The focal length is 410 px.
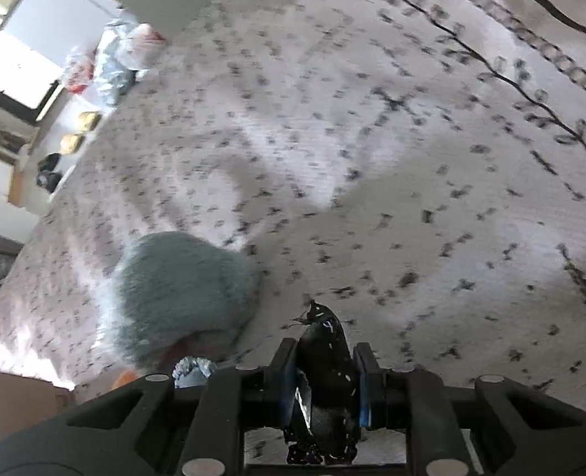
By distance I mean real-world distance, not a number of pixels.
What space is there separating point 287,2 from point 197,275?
0.836 feet

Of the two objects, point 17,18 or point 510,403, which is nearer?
point 510,403

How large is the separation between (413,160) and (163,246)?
142mm

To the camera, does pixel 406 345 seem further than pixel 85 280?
No

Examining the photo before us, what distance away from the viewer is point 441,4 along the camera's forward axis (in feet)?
0.72

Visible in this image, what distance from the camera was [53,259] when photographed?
0.48 metres

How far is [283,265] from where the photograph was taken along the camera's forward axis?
237mm

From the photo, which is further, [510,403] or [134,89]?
[134,89]

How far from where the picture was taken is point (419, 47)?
0.738 feet

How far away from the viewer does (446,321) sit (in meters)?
0.17

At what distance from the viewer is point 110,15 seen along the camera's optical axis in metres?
1.99

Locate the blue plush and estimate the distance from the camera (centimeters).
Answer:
(182,295), 20.9 centimeters

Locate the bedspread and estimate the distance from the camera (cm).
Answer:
(426,134), 20.7 cm

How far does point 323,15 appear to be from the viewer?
286mm

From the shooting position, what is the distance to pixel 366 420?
0.09 m

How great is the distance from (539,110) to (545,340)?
0.353ft

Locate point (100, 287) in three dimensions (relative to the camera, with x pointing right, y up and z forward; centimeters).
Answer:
(-18.6, -4.6, 36.9)

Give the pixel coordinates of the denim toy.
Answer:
[193, 370]

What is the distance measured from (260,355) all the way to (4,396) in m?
0.25

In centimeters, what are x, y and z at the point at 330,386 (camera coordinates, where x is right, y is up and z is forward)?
(1.0, -4.2, 11.1)
